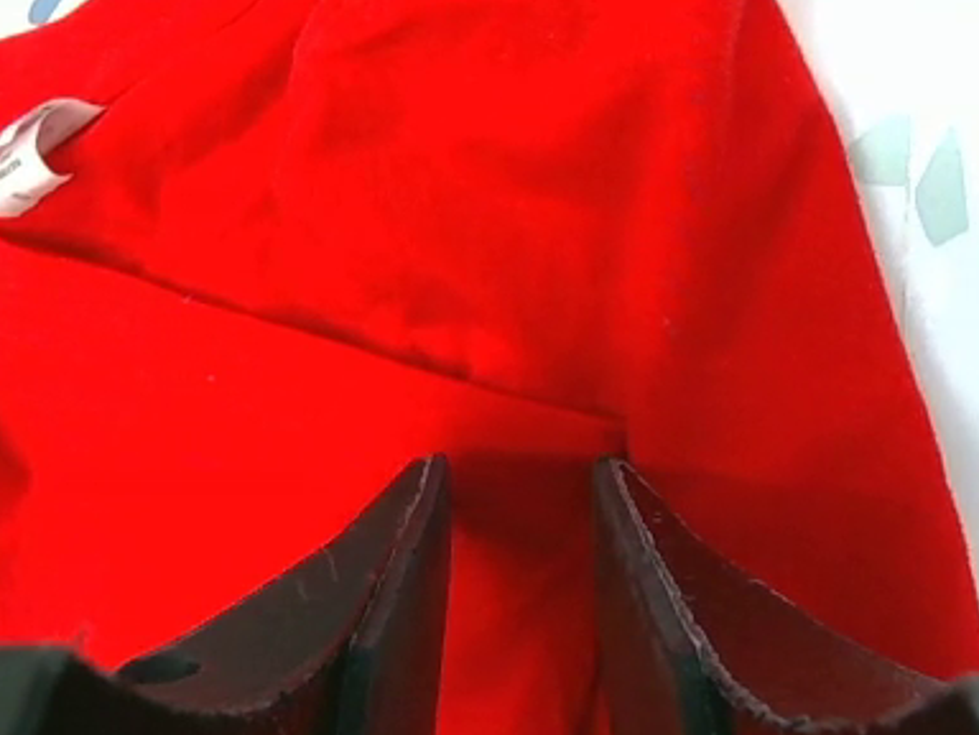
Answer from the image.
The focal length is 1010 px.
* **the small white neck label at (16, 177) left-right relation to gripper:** Left.
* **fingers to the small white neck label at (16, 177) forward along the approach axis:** 6.2 cm.
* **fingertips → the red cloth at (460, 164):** 4.9 cm.
